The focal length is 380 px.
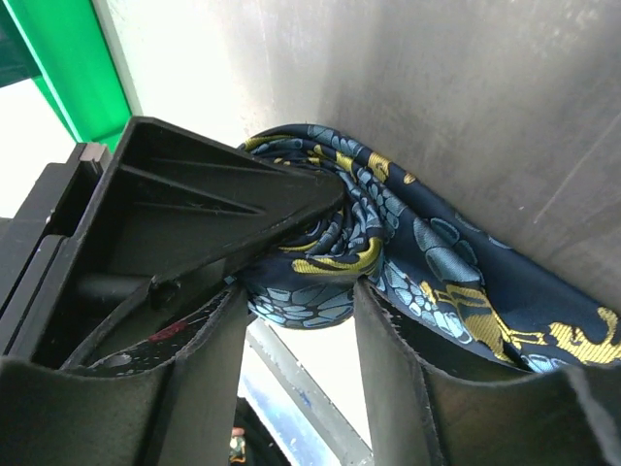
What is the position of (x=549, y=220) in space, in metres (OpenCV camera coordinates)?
(0.062, -0.004, 0.097)

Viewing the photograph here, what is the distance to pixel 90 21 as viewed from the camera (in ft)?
1.085

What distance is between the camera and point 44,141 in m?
0.755

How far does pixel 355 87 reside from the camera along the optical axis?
0.425ft

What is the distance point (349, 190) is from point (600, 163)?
0.079 metres

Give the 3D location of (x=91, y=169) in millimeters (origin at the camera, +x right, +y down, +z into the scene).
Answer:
(-77, -23, 132)

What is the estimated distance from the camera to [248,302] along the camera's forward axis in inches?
5.68

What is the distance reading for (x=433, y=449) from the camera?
0.065m

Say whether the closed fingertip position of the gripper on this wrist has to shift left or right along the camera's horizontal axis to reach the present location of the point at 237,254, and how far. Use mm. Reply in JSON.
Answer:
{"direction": "left", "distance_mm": 20}

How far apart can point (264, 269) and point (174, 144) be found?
0.188 feet

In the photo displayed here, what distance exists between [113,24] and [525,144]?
346mm

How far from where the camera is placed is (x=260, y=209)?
132 millimetres

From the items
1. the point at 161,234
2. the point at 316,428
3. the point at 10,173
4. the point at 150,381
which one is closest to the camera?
the point at 150,381

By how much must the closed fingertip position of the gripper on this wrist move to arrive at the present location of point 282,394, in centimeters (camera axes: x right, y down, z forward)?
(-3.2, 18.3, 33.6)

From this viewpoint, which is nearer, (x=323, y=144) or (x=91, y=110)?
(x=323, y=144)

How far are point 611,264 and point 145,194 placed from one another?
5.32 inches

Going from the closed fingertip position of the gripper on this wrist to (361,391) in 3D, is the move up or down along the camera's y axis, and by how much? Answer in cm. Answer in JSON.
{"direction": "down", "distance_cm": 9.1}

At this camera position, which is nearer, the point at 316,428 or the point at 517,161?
the point at 517,161

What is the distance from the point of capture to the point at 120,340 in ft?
0.326

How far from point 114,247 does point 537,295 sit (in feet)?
0.408

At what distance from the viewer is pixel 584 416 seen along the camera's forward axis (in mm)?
33

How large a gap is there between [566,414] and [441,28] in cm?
9.2

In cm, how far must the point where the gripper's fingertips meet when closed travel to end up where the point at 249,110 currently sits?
10.3

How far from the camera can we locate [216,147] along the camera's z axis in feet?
0.461

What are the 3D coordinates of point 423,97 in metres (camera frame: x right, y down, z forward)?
(0.033, -0.040, 0.110)

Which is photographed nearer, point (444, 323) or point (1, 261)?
point (1, 261)

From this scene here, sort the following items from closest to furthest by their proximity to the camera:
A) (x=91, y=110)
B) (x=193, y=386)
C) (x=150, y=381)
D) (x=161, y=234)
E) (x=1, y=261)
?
1. (x=150, y=381)
2. (x=193, y=386)
3. (x=1, y=261)
4. (x=161, y=234)
5. (x=91, y=110)
